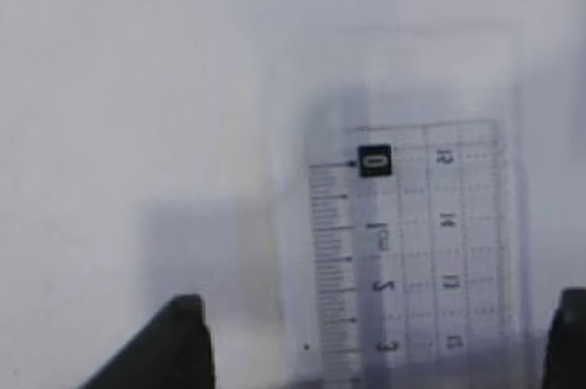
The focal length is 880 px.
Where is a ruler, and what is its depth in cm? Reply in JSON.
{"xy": [421, 335], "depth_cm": 15.6}
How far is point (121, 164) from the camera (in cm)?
14.8
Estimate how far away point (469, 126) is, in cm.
15.0
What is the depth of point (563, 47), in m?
0.15
